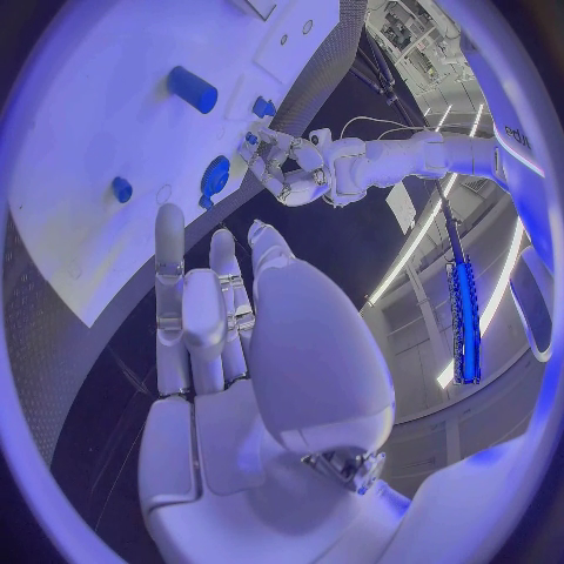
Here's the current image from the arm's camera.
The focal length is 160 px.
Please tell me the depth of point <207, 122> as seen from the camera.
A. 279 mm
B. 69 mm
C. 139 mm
C
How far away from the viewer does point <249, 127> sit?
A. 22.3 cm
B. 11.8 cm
A
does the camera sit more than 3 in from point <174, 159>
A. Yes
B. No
A
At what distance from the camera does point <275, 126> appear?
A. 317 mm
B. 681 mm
A
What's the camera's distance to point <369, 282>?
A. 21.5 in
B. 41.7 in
B
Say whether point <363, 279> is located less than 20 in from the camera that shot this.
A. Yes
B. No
B
